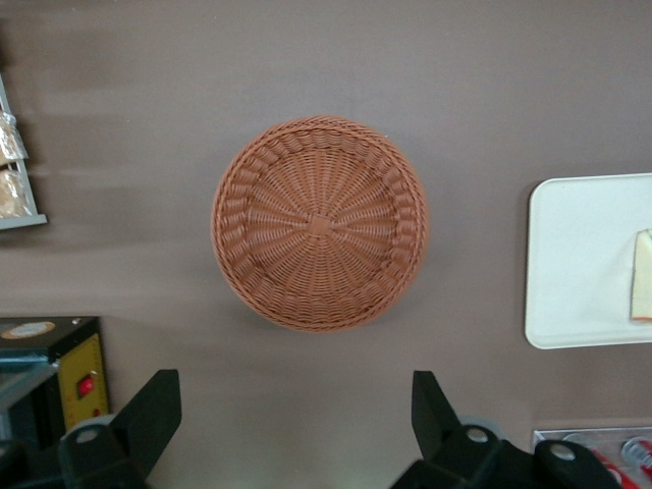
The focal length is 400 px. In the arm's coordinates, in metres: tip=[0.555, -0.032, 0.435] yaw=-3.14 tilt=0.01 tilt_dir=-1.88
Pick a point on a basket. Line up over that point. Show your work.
Basket: pixel (320, 223)
Spot straight below the gripper: (317, 242)
Error right in the image ≈ 0.005 m
Error up in the image ≈ 0.027 m
Image right, in the arm's axes = (cos(yaw), sin(yaw)) = (cos(-3.14), sin(-3.14)) = (-1.000, -0.002)
Image up, in the arm's axes = (-sin(yaw), cos(yaw)) = (0.002, -1.000)
Move = error right · image right + error up · image up = 0.005 · (-1.000, -0.002) + 0.027 · (0.002, -1.000) = (-0.005, -0.027) m
New position = tip + move = (0.555, -0.032) + (-0.005, -0.027) = (0.550, -0.059) m
Length of the move = √((-0.005)² + (-0.027)²) = 0.027 m
Lined up before moving (within 0.02 m)? 0.027 ≥ 0.02, so no
